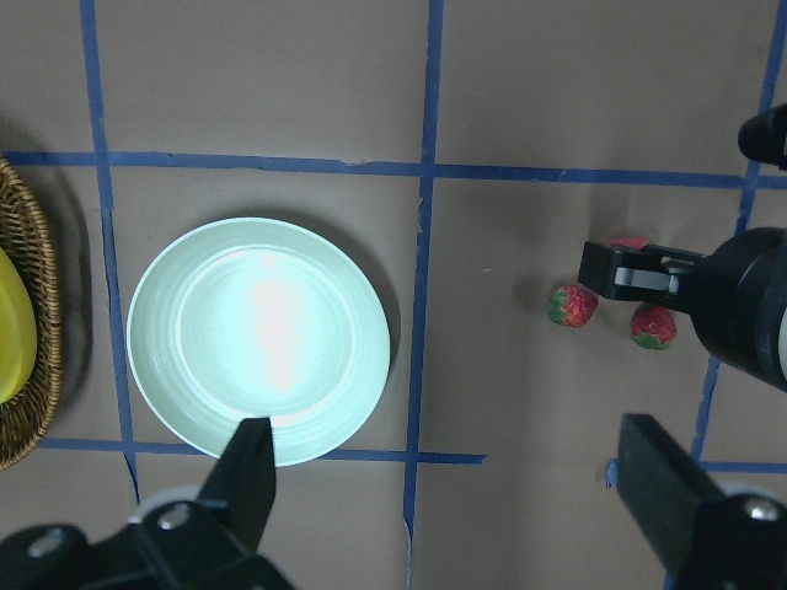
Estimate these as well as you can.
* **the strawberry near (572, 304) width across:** 3.5 cm
